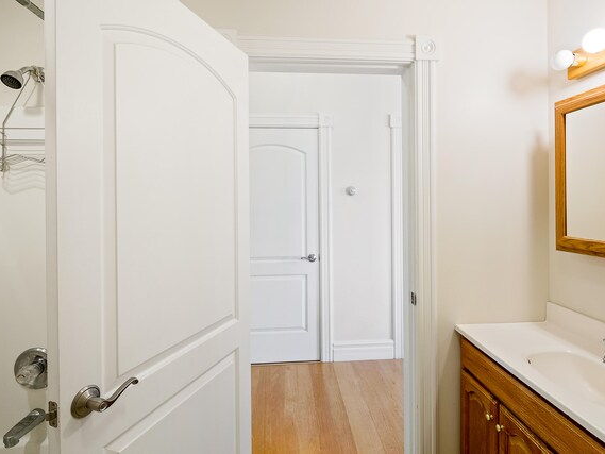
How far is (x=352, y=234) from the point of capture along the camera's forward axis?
2.97 m

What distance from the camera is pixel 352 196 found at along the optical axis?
2.96 metres

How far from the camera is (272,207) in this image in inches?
115

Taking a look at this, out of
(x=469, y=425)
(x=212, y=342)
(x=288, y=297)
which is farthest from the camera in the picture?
(x=288, y=297)

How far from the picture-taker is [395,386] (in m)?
2.56

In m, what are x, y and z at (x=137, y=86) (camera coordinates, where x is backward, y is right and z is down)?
(-0.90, -0.42, -0.36)

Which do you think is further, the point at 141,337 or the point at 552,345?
the point at 552,345

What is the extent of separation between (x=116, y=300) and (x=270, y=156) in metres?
2.21

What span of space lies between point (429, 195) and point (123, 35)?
1233 mm

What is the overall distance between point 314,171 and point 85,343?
92.1 inches

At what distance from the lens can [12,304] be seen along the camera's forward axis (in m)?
1.38

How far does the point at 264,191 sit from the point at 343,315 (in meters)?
1.28

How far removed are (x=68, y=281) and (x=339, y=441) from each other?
1.79 meters

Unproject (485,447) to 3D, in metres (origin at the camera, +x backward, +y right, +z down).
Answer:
(-1.28, 0.71, 0.85)

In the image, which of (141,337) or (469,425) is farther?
(469,425)

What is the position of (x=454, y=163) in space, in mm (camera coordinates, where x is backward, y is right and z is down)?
(-1515, 690, -289)

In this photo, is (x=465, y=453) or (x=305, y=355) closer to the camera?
(x=465, y=453)

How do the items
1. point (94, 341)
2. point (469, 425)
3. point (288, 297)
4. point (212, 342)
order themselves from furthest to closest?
point (288, 297) → point (469, 425) → point (212, 342) → point (94, 341)

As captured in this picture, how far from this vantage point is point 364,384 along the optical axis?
2.60m

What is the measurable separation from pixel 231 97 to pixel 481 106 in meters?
1.10

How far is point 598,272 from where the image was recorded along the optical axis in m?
1.27

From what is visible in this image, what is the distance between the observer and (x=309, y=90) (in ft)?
9.55

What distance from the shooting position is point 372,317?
118 inches
